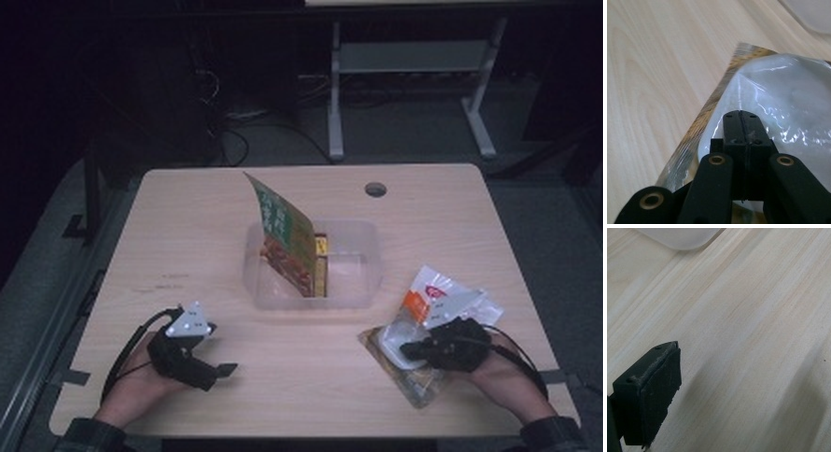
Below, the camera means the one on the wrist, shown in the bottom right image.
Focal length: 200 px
The range from the camera to the spot at pixel [755, 274] is 0.143 m.
Measured from the camera, the spot at pixel [661, 285] is 0.146 m away.
Depth comparison of the spot at pixel [654, 411] and the spot at pixel [739, 281]: the farther is the spot at pixel [739, 281].
As for the spot at pixel [677, 261] and the spot at pixel [770, 397], the farther away is the spot at pixel [677, 261].
